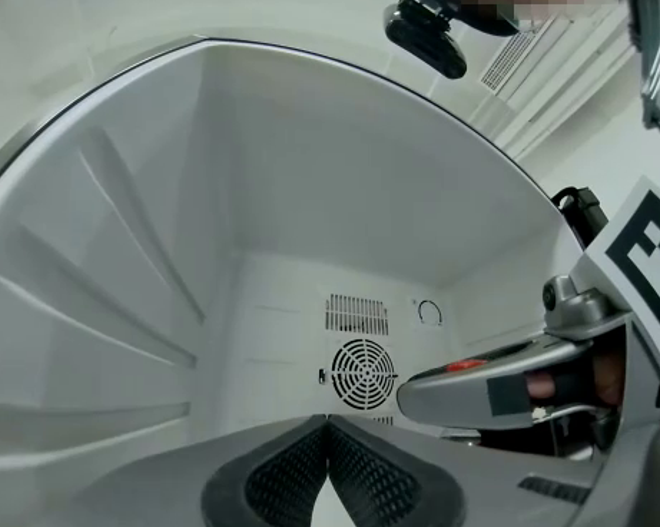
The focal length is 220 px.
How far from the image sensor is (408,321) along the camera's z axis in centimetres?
27.9

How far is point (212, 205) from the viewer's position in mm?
158

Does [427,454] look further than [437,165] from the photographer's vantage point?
No

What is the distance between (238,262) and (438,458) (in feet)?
0.82

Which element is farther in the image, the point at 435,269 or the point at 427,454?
the point at 435,269

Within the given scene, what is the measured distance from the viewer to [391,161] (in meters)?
0.17

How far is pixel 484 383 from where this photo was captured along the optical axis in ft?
0.26

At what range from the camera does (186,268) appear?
0.13 meters

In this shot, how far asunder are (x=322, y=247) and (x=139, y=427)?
235 millimetres

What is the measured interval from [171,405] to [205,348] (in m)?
0.07

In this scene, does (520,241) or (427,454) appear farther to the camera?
(520,241)

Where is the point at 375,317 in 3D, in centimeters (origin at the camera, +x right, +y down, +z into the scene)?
(5.9, 6.7, 26.6)

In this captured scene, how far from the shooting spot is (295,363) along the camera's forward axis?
0.20 meters

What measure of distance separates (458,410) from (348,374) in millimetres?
143

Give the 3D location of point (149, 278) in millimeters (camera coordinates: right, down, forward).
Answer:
(-89, 4, 88)

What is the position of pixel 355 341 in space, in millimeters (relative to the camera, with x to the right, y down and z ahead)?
(31, 90, 238)

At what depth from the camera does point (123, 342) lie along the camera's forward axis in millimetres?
67

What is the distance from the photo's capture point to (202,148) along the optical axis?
12.0 cm

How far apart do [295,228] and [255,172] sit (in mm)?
75

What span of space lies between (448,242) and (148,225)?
0.904 ft

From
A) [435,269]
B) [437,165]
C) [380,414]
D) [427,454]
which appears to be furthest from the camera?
[435,269]

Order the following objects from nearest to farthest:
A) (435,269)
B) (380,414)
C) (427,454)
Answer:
(427,454)
(380,414)
(435,269)

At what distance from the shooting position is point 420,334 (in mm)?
274
